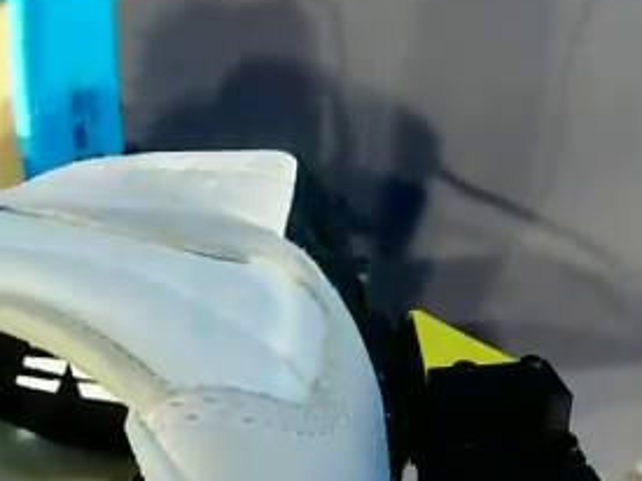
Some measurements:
### Give me the range from the camera to the spot at pixel x=426, y=300. (Unit: inches) Answer in a sentence.
The depth is 15.6 inches.

### Between the spot at pixel x=68, y=17 and the spot at pixel x=624, y=24, which is at greater depth? Tell me briefly.
The spot at pixel x=624, y=24, by depth.

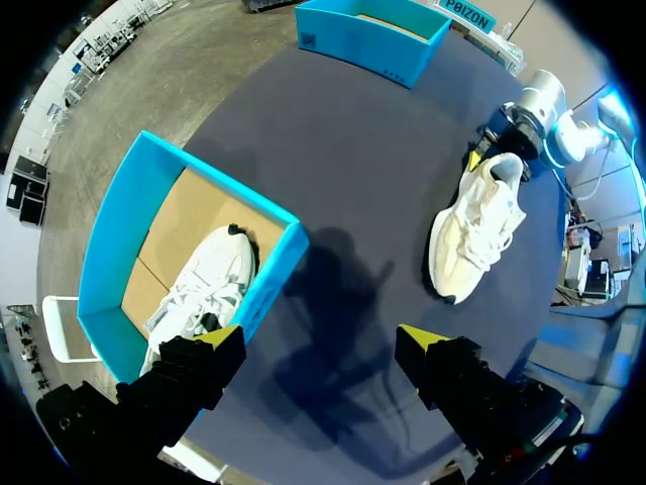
### Give me the range from the camera to the spot at pixel x=302, y=292. (Unit: inches) Answer in a sentence.
The depth is 12.6 inches.

### Between the spot at pixel x=244, y=317 and the spot at pixel x=305, y=409, which is at greater depth? Tell me briefly.
The spot at pixel x=305, y=409, by depth.

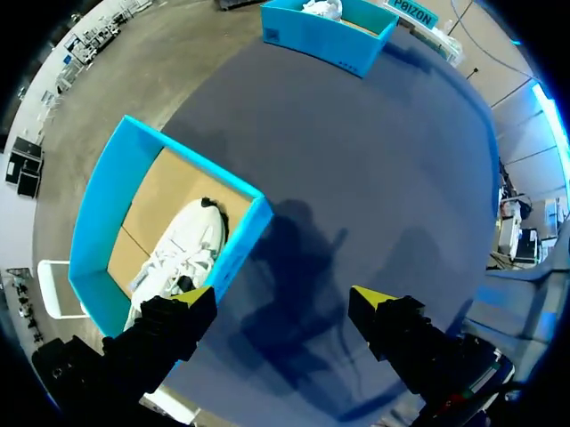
### Give me the range from the camera to the spot at pixel x=372, y=94. (Unit: inches) Answer in a sentence.
The depth is 13.7 inches.

### Between the spot at pixel x=214, y=240 and the spot at pixel x=164, y=197, which is at greater depth? Tell me briefly.
The spot at pixel x=164, y=197, by depth.

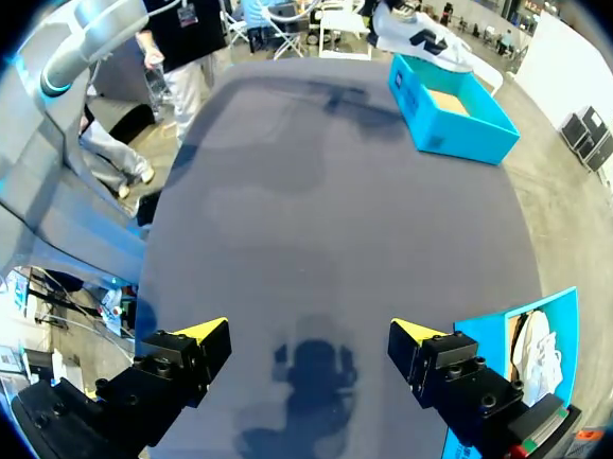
### Give me the range from the camera to the spot at pixel x=159, y=135. (Unit: inches) Answer in a sentence.
The depth is 70.5 inches.

### Between the spot at pixel x=300, y=182 and the spot at pixel x=283, y=365, which is at greater depth? Tell me briefly.
The spot at pixel x=300, y=182, by depth.

